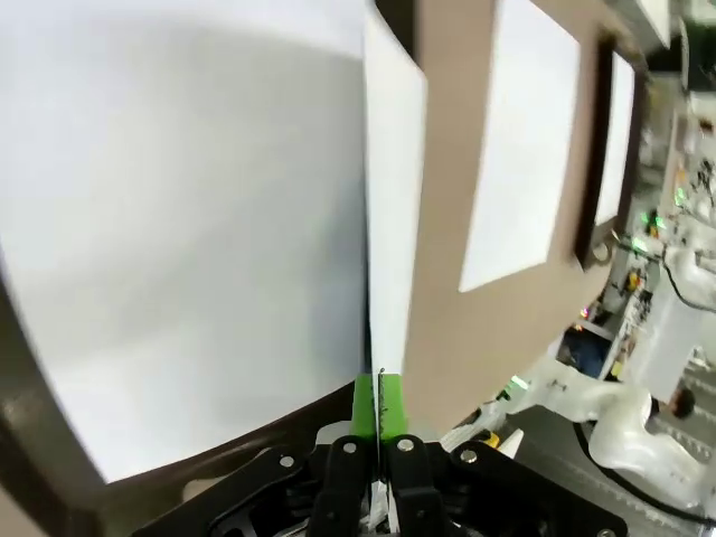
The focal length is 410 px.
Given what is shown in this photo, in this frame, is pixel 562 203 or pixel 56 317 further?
pixel 562 203

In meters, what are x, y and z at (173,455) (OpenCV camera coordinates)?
(-0.116, 0.117, 0.221)

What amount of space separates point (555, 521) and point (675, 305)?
2484 millimetres

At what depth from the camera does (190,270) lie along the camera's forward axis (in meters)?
0.19

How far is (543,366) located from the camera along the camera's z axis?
855mm

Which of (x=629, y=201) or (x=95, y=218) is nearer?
(x=95, y=218)

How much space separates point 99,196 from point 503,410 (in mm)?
1018

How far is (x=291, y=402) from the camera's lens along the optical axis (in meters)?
0.28

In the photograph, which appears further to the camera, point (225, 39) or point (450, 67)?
point (450, 67)

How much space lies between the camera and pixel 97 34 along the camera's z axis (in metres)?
0.12

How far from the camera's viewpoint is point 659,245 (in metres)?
1.87

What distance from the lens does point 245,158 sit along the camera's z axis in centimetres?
19.3

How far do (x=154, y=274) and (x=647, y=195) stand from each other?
2.35 metres

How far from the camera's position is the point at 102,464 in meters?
0.19

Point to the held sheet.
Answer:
[392, 224]

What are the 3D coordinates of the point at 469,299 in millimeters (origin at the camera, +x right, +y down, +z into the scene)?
(116, 28, 404)

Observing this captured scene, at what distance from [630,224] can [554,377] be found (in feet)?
4.56

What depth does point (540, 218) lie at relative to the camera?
464 millimetres
